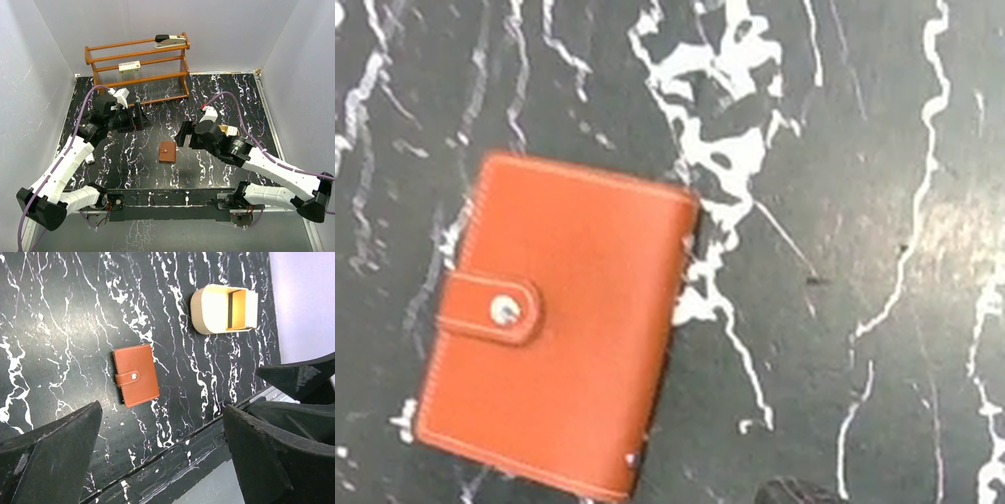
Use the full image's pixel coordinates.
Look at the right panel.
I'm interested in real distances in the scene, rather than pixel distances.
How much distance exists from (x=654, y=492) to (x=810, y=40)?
154mm

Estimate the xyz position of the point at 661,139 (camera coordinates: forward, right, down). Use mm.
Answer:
(358, -4, -37)

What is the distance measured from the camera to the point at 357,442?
1.229ft

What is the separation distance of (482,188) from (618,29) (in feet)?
0.237

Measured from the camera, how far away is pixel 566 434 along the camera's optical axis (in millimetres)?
333

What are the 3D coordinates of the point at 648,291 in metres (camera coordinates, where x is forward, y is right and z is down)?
(0.333, -0.007, 0.013)

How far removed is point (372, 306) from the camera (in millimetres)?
380

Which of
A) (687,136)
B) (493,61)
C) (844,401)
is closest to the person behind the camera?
(844,401)

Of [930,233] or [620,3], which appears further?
[620,3]

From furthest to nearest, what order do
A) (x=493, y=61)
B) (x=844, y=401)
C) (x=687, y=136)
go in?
(x=493, y=61) > (x=687, y=136) > (x=844, y=401)

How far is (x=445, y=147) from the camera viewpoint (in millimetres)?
380

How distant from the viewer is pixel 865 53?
13.51 inches

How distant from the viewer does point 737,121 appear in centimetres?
35.1

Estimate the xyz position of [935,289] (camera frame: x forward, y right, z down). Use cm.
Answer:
(32.7, 7.9, 1.2)

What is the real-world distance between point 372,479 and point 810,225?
18.3 cm

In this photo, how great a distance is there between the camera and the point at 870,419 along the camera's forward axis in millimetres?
327

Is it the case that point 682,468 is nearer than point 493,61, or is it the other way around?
point 682,468

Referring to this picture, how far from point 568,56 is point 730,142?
6.8cm

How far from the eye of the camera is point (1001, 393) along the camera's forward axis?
0.318m

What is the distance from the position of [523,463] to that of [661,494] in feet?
0.155

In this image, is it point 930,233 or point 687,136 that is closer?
point 930,233

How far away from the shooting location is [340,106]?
39.6cm

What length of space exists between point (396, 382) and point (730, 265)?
0.432ft
